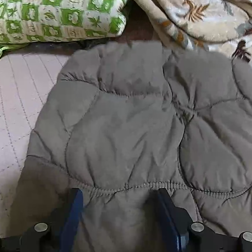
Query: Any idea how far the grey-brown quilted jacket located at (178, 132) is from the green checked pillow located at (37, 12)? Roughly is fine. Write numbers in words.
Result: fourteen inches
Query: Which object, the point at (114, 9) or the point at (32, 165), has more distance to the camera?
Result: the point at (114, 9)
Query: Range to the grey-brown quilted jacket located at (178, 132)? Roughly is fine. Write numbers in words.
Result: six inches
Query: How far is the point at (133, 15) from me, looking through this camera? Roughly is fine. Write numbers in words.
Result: fourteen inches
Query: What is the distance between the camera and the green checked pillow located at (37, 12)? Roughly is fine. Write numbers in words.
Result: eleven inches
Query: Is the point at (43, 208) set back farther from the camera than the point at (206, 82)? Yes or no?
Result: no
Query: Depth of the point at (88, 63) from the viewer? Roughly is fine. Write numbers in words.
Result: eight inches
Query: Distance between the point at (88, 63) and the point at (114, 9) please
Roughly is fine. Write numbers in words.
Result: six inches
